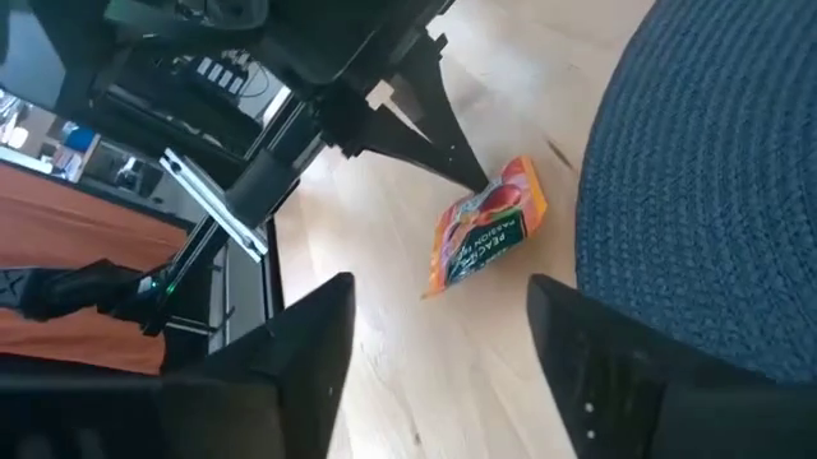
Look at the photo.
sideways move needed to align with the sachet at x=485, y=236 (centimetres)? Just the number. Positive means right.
+2.4

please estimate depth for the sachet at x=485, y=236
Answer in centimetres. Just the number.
19.1

